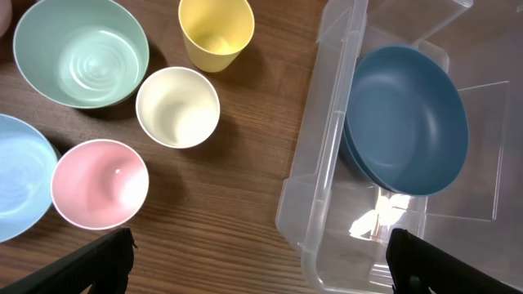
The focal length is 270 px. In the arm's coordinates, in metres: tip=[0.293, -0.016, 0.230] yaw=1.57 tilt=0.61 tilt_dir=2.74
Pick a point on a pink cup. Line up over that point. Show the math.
Pink cup: pixel (100, 176)
Where the gripper would land: (209, 192)
Error right in the picture ≈ -0.121 m
Error up in the picture ≈ 0.020 m
Picture right, in the arm's axes = (cos(yaw), sin(yaw)) = (cos(1.57), sin(1.57)) = (0.001, 1.000)
Picture up, in the arm's axes = (-sin(yaw), cos(yaw)) = (-1.000, 0.001)
Move = error right · picture right + error up · picture up = -0.121 · (0.001, 1.000) + 0.020 · (-1.000, 0.001) = (-0.020, -0.121) m
Goal = tip + move = (0.293, -0.016) + (-0.020, -0.121) = (0.273, -0.137) m
Distance to move = √((-0.020)² + (-0.121)²) = 0.123 m
Lined up before the move (within 0.02 m)? 0.123 ≥ 0.02, so no
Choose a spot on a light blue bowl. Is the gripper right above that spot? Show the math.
Light blue bowl: pixel (28, 153)
Where the gripper would land: (209, 192)
Error right in the picture ≈ -0.194 m
Error up in the picture ≈ 0.044 m
Picture right, in the arm's axes = (cos(yaw), sin(yaw)) = (cos(1.57), sin(1.57)) = (0.001, 1.000)
Picture up, in the arm's axes = (-sin(yaw), cos(yaw)) = (-1.000, 0.001)
Move = error right · picture right + error up · picture up = -0.194 · (0.001, 1.000) + 0.044 · (-1.000, 0.001) = (-0.044, -0.194) m
Goal = tip + move = (0.293, -0.016) + (-0.044, -0.194) = (0.249, -0.210) m
Distance to move = √((-0.044)² + (-0.194)²) = 0.199 m
Lined up (within 0.02 m)? 0.199 ≥ 0.02, so no
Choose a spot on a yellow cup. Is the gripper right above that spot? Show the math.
Yellow cup: pixel (216, 20)
Where the gripper would land: (209, 192)
Error right in the picture ≈ 0.001 m
Error up in the picture ≈ 0.210 m
Picture right, in the arm's axes = (cos(yaw), sin(yaw)) = (cos(1.57), sin(1.57)) = (0.001, 1.000)
Picture up, in the arm's axes = (-sin(yaw), cos(yaw)) = (-1.000, 0.001)
Move = error right · picture right + error up · picture up = 0.001 · (0.001, 1.000) + 0.210 · (-1.000, 0.001) = (-0.210, 0.001) m
Goal = tip + move = (0.293, -0.016) + (-0.210, 0.001) = (0.083, -0.015) m
Distance to move = √((-0.210)² + 0.001²) = 0.210 m
Lined up (within 0.02 m)? 0.210 ≥ 0.02, so no
